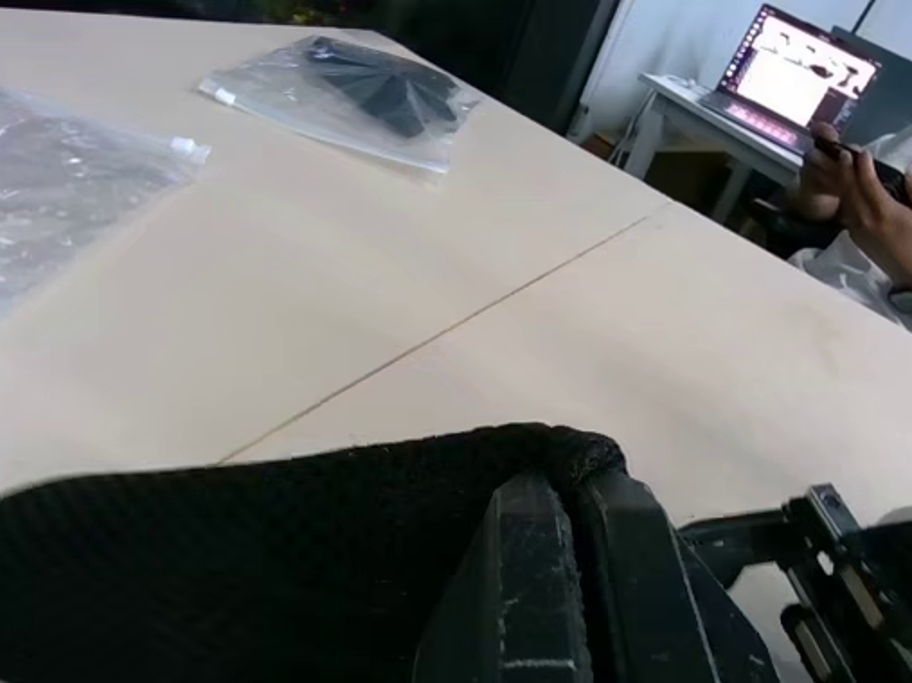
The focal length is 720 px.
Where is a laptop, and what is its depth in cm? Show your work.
Position in the image: (790, 79)
Edges: (737, 52), (850, 119)
Apparent span = √((850 − 737)² + (119 − 52)²) = 131 px
Actual span ≈ 27.2 cm
Distance from the camera = focal length × actual span / apparent span = 720 × 27.2 / 131 = 149.5 cm
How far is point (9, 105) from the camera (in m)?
0.362
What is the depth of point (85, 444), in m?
0.223
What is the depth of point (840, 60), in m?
1.430
